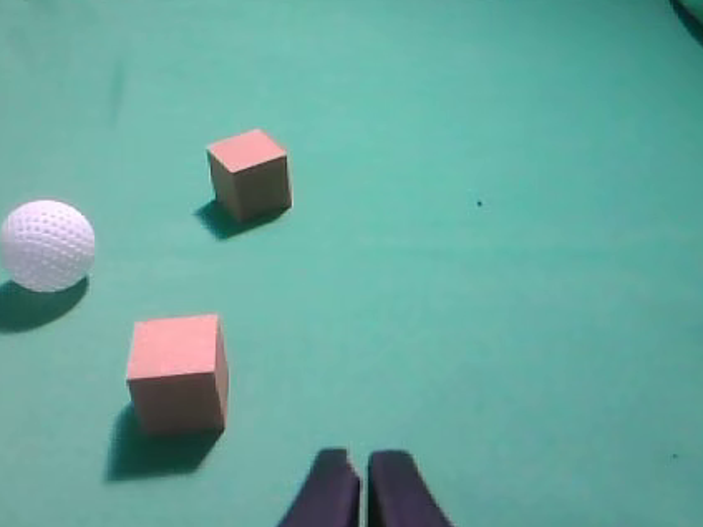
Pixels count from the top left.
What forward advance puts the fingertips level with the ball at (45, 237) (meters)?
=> 0.215 meters
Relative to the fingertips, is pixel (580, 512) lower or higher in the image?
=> lower
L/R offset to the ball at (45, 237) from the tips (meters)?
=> 0.124 meters to the left
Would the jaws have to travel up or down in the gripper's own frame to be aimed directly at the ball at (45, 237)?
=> down
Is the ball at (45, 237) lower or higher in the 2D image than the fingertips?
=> higher
